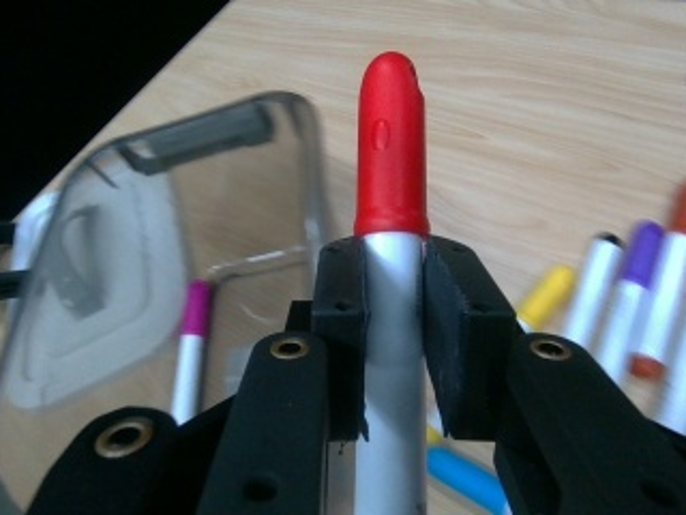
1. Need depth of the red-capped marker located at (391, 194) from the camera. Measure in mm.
About 104 mm
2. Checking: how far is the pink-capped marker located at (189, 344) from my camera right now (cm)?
About 32.8 cm
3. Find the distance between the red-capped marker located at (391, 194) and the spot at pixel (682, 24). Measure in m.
About 0.412 m
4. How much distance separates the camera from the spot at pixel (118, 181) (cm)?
About 29.5 cm
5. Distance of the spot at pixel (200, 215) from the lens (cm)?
About 41.6 cm
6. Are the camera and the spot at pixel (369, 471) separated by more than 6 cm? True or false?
True
